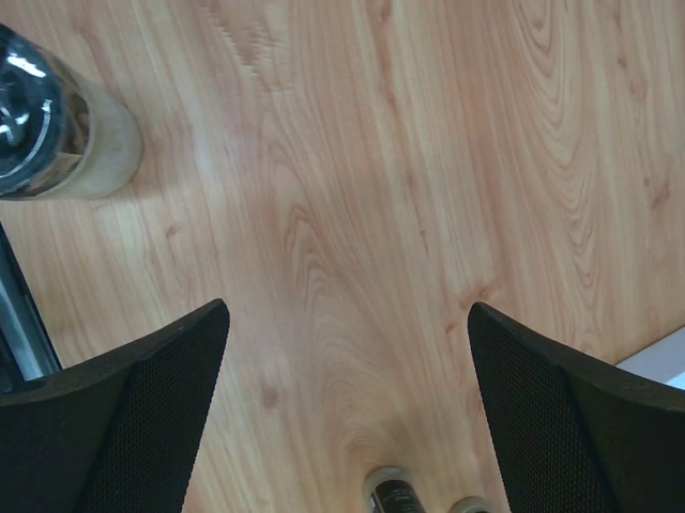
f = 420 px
The distance of the small black-lidded jar located at (394,495) from the black-lidded pale jar located at (64,123) is about 0.291m.
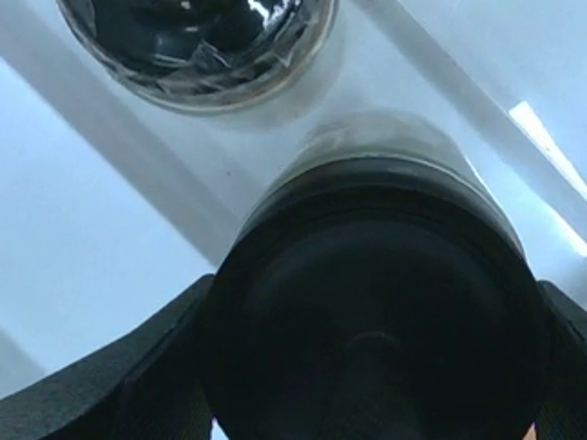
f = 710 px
The distance of the spot at pixel (471,357) from the medium black-lidded jar located at (370,343) is about 0.017m.
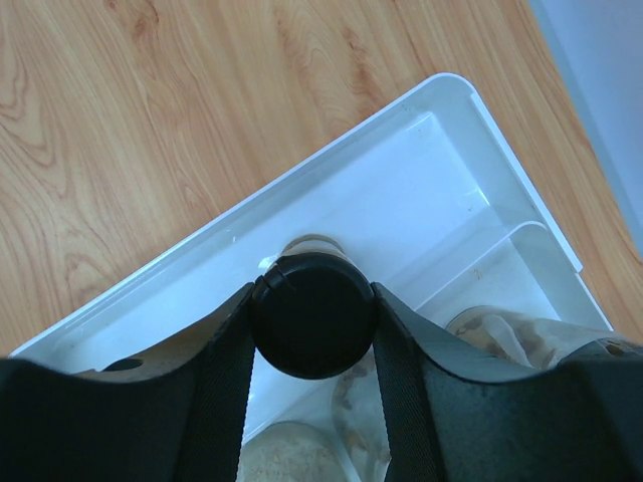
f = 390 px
The distance of the black-lidded jar located at (313,314) from the white tray located at (422,192) is about 0.150m.
